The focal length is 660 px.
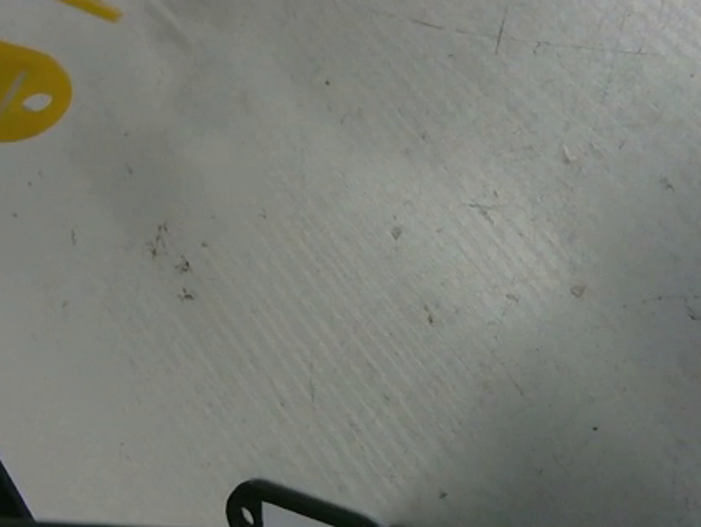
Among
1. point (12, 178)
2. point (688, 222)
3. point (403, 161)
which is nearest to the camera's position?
point (688, 222)

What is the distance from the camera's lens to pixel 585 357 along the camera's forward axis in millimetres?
119

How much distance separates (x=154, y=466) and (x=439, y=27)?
0.459ft

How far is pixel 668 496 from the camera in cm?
11.5

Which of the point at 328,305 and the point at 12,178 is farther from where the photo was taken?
the point at 12,178

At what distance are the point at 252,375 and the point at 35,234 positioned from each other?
0.088 m

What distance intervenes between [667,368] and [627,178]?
3.4 centimetres

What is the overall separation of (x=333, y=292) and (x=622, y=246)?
0.062m

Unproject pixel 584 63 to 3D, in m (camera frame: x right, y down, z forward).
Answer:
(0.041, -0.035, 0.111)

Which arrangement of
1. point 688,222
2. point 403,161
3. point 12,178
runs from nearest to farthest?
1. point 688,222
2. point 403,161
3. point 12,178

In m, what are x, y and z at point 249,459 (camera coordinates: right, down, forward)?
(-0.025, 0.049, 0.168)

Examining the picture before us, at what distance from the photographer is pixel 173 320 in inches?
6.86

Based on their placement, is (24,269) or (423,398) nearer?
(423,398)

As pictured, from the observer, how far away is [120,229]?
0.180 meters

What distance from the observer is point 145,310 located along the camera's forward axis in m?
0.179

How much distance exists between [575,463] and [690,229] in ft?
0.161

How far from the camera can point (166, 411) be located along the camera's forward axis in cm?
18.1

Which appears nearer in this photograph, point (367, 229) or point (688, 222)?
point (688, 222)

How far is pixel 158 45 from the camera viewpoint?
0.163 meters

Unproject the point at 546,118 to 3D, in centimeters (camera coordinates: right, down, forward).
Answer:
(3.6, -2.6, 11.6)

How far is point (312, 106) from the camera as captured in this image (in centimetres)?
14.2

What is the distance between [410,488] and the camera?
144 millimetres

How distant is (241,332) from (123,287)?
0.138ft
